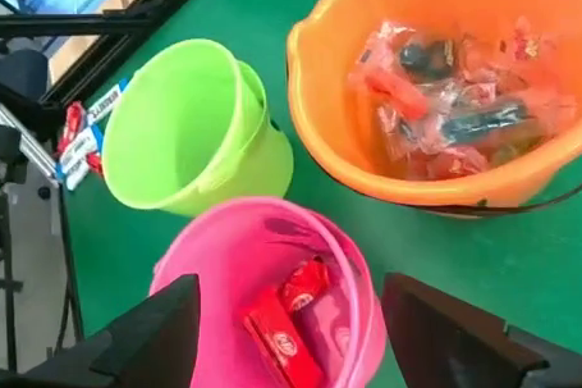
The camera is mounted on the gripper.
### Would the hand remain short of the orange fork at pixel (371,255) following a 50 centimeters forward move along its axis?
I don't see the orange fork anywhere in the frame.

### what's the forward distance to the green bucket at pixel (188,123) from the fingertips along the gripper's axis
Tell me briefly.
32 centimeters forward.

